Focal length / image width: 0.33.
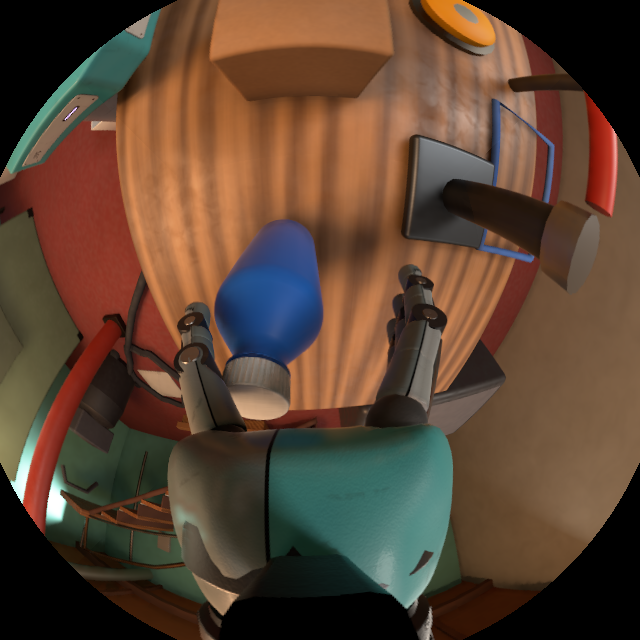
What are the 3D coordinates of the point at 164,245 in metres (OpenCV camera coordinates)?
(-0.228, -0.109, 0.237)

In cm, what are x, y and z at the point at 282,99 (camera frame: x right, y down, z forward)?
(-4.3, -25.1, 14.2)

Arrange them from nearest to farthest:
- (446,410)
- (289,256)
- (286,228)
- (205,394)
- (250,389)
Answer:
(205,394) → (250,389) → (289,256) → (286,228) → (446,410)

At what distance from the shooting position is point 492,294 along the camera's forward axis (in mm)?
334

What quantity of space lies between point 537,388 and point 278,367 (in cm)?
240.8

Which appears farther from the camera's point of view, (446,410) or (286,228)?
(446,410)

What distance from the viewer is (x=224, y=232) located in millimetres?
242

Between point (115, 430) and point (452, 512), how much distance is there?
20.991ft

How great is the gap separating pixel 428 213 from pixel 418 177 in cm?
4.9

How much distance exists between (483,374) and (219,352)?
2.945 feet

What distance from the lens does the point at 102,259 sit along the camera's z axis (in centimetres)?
86.9

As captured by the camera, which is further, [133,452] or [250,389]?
[133,452]

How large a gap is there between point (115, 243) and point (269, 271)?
154.4 cm

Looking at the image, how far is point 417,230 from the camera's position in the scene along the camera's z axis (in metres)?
0.236

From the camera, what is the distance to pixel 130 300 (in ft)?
3.622

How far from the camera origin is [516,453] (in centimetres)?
120.4

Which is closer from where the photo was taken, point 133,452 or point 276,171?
point 276,171

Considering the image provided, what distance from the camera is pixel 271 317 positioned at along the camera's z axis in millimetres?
112

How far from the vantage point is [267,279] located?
0.384 ft

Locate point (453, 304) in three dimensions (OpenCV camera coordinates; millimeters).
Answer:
(252, -29, 343)

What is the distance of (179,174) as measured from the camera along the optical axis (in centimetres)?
18.1

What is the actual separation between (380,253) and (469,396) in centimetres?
70.3

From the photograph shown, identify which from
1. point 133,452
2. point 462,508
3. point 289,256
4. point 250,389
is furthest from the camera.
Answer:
point 133,452
